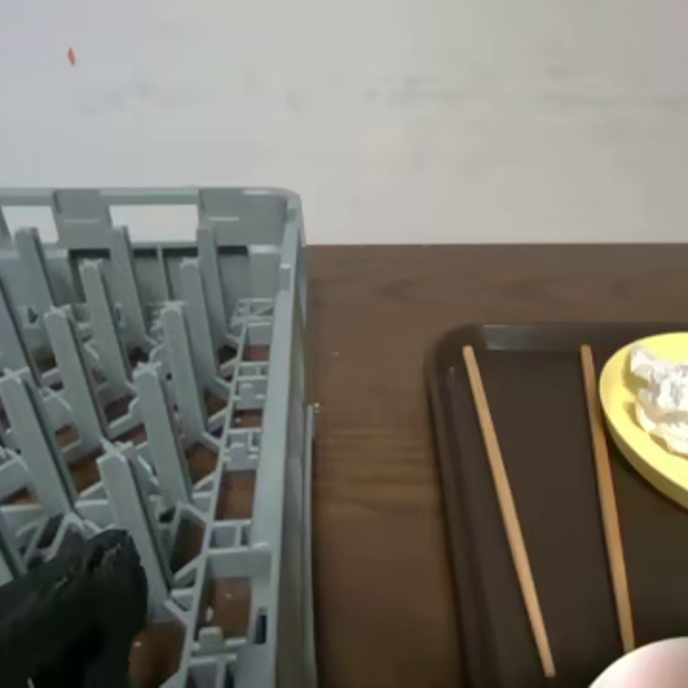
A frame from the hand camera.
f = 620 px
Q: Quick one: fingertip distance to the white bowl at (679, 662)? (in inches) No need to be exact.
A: ~6 inches
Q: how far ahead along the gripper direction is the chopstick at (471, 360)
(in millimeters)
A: ~312 millimeters
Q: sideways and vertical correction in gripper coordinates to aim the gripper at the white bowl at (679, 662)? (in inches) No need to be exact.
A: 3 inches to the right and 5 inches down
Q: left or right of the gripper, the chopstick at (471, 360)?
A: right
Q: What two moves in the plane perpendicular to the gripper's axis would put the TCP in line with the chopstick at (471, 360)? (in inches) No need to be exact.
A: 1 inch to the right and 5 inches down
